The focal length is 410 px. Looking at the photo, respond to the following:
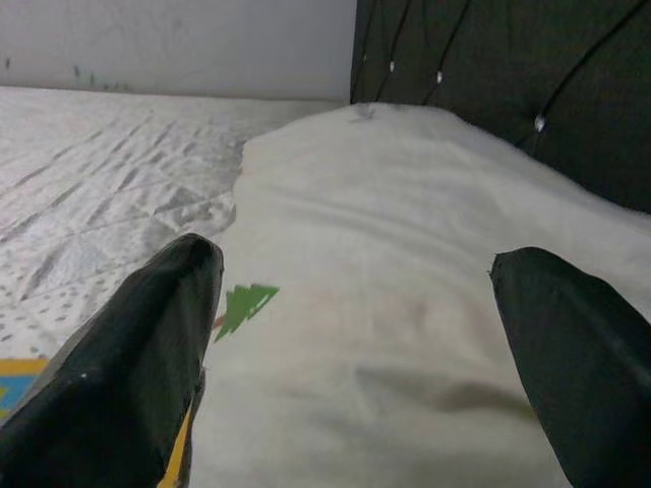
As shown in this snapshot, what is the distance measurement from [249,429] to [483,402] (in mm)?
99

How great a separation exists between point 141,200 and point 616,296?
25.34 inches

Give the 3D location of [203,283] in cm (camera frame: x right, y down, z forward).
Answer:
(-2.6, 1.0, 8.7)

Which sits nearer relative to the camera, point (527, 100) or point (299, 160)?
point (299, 160)

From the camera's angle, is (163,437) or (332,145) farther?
(332,145)

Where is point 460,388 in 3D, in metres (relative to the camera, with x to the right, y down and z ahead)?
(0.053, 0.059, 0.162)

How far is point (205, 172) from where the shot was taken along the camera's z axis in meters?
0.746

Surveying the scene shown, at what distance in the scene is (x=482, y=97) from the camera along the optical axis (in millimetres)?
560

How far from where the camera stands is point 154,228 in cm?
55.4

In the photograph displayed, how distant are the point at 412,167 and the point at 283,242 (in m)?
0.108

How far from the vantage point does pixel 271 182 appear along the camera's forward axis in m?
0.352

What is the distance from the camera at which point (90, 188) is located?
2.124ft

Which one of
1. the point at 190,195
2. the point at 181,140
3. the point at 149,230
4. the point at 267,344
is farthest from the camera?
the point at 181,140

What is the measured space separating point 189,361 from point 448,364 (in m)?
0.120

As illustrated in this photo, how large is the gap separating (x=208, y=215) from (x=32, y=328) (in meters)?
0.276

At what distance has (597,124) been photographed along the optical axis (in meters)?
0.372

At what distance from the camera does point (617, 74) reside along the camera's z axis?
0.351 metres

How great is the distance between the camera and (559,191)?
0.249 metres

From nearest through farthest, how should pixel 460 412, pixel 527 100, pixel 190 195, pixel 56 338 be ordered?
1. pixel 460 412
2. pixel 56 338
3. pixel 527 100
4. pixel 190 195

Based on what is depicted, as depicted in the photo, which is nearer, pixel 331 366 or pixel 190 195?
pixel 331 366

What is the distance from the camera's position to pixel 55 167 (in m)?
0.712

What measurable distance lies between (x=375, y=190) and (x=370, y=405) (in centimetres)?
15.4

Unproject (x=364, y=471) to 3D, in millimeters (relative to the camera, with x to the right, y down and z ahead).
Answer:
(15, 90, 159)
